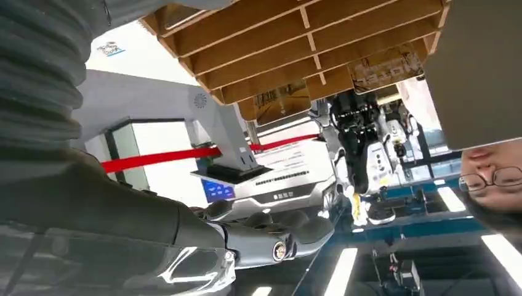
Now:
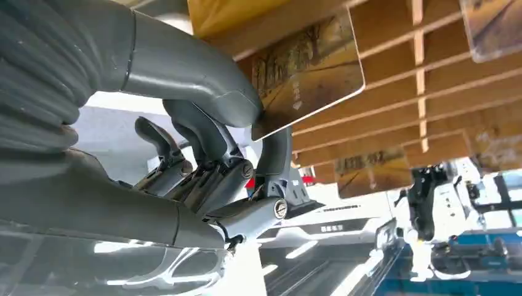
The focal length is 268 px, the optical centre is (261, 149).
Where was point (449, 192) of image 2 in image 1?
[379, 150]
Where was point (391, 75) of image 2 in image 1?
[281, 11]
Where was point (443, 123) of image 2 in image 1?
[333, 58]
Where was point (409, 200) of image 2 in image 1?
[347, 159]
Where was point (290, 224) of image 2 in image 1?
[244, 196]
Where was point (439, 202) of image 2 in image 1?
[371, 159]
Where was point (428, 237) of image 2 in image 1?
[363, 190]
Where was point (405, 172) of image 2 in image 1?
[306, 99]
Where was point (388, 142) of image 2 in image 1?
[293, 76]
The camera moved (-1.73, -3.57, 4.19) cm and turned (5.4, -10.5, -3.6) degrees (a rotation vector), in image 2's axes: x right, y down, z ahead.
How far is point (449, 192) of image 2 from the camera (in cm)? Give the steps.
In image 1: (379, 150)
Lens distortion: small
Without the rotation = (379, 150) rotated by (-5.4, 10.5, 3.6) degrees = (443, 187)
Parallax in x = 443 - 449 = -6 px, too small to triangulate
Estimated depth: about 182.3 cm
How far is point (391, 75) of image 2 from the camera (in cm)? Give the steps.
In image 1: (281, 11)
Lens distortion: small
Without the rotation = (281, 11) rotated by (-5.4, 10.5, 3.6) degrees = (338, 41)
Parallax in x = 338 - 391 = -53 px
Pixels from centre = 338 - 261 = 77 px
Depth = (focal length * move right - pixels from centre * move ahead) / parallax = (268 * (-1.73) - 77 * 4.19) / (-53) = (-463.64 - 322.63) / (-53) = -786.27 / (-53) = 14.8 cm
